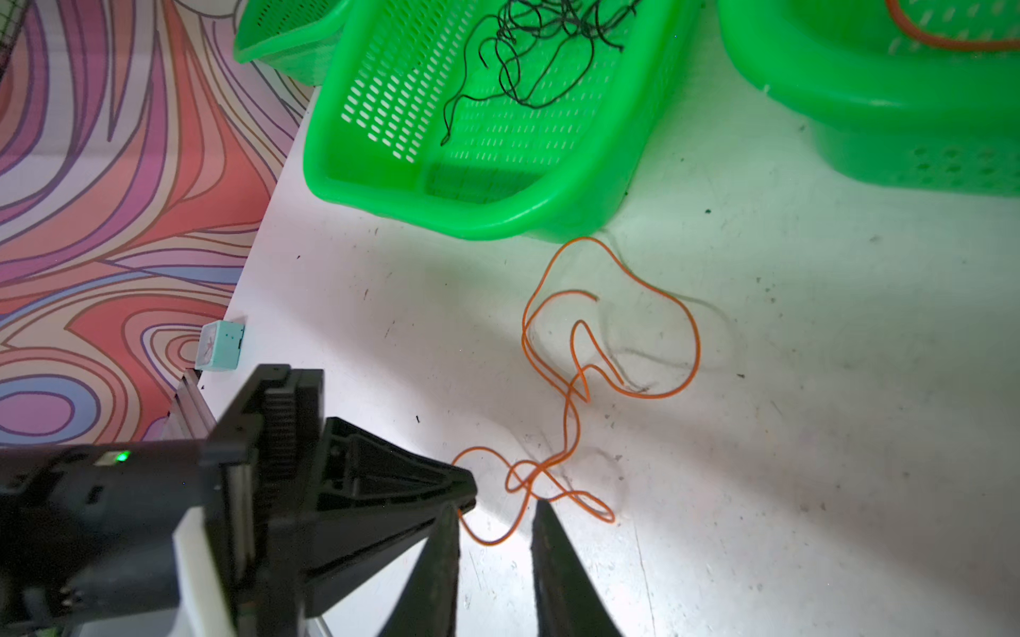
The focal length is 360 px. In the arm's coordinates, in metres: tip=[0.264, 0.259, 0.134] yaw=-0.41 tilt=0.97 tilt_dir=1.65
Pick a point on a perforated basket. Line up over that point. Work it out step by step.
Perforated basket: at (911, 109)
Going straight down, the gripper lands at: (614, 487)
Offset right in the image ≈ 0.110 m
Offset up in the image ≈ 0.089 m
Image right, in the arm's axes = (cos(yaw), sin(yaw)) = (cos(-0.41), sin(-0.41)) = (0.917, -0.399)
Image up, in the arm's axes = (-sin(yaw), cos(yaw)) = (0.399, 0.917)
Move = offset right × image right + offset up × image up = 0.110 × (0.917, -0.399) + 0.089 × (0.399, 0.917) = (0.136, 0.038) m
Goal = tip + move = (0.264, 0.259) + (0.136, 0.038) = (0.400, 0.297) m
Length of the move = √(0.136² + 0.038²) = 0.141 m
Lined up before moving (within 0.02 m)? 0.141 ≥ 0.02, so no
